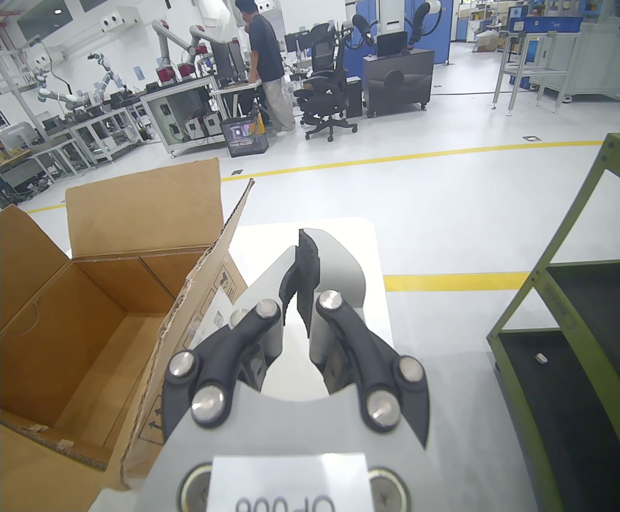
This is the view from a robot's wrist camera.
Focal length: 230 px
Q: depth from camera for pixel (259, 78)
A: 2.67 m.
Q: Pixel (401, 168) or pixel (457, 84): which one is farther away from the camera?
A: Pixel (457, 84).
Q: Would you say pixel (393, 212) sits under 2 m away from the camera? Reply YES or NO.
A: YES.
